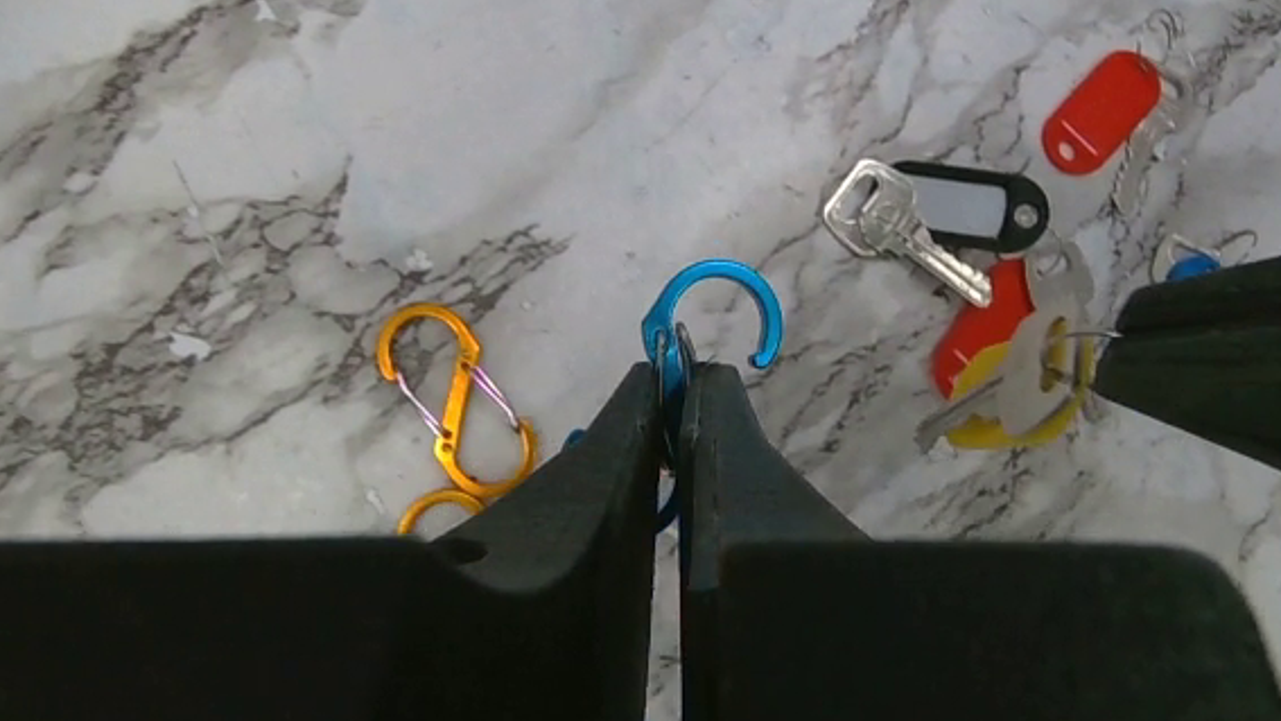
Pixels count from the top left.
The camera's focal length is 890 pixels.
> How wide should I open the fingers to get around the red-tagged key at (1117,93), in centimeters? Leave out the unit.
2.3
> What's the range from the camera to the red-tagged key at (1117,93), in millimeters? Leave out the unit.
274
